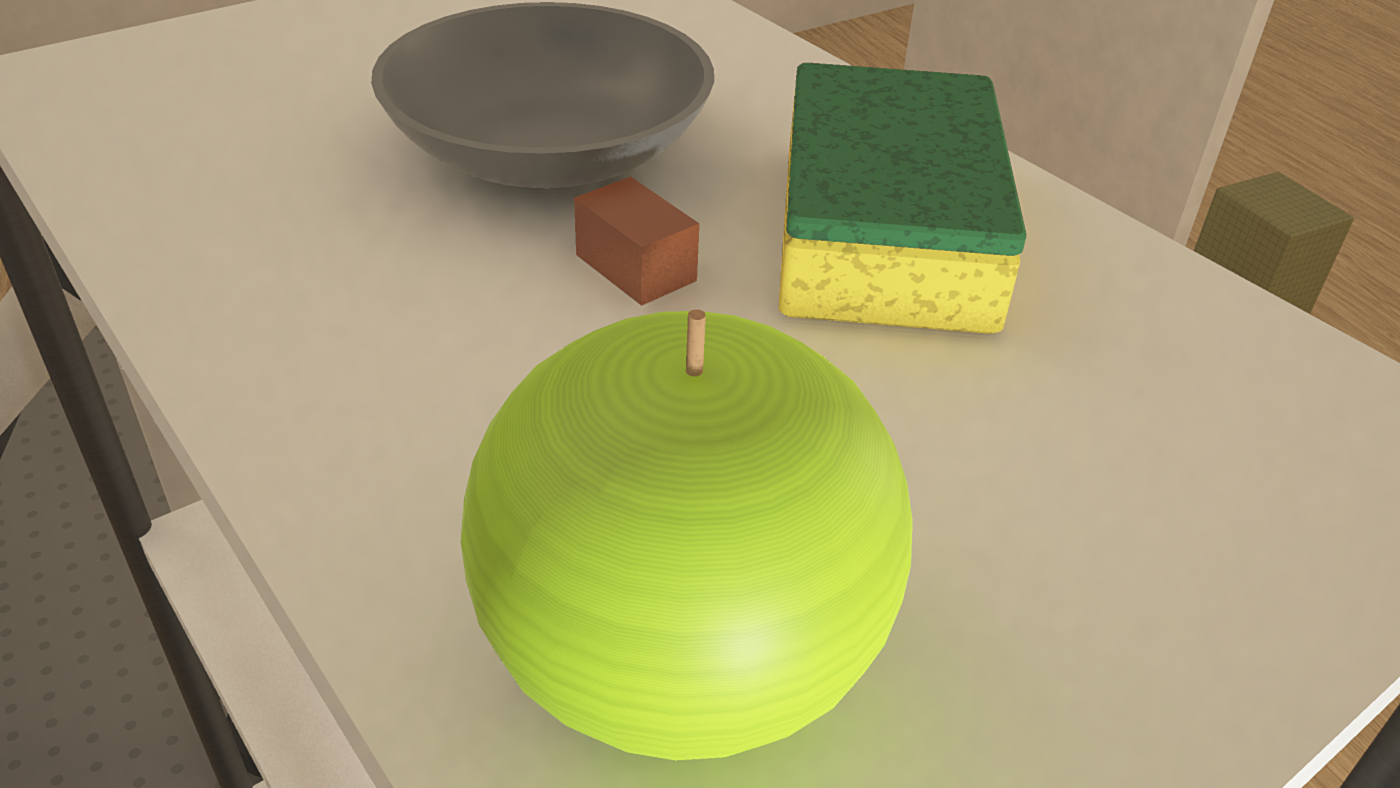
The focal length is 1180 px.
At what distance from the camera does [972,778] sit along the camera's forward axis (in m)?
0.197

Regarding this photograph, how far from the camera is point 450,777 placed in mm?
194

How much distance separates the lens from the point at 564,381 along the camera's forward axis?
0.175m

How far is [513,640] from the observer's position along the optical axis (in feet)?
0.559

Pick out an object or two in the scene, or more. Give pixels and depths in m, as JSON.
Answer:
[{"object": "block", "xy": [636, 240], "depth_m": 0.286}]

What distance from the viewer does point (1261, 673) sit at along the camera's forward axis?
0.216 metres

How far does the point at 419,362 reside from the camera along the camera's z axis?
0.275m

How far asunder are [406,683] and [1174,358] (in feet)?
0.637

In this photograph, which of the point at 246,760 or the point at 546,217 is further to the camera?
the point at 246,760

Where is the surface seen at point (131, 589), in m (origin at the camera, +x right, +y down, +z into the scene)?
(-0.510, 0.175, 1.060)

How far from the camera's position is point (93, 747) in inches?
36.92

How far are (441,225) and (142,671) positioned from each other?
832mm

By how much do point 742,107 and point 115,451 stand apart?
29.9cm

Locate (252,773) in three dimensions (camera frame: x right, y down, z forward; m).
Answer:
(-0.348, 0.296, 0.919)

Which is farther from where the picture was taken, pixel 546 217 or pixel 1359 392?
pixel 546 217

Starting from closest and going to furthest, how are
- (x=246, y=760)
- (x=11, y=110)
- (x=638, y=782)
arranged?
(x=638, y=782) → (x=11, y=110) → (x=246, y=760)

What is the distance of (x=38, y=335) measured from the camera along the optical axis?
0.442 meters

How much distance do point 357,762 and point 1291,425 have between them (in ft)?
1.103
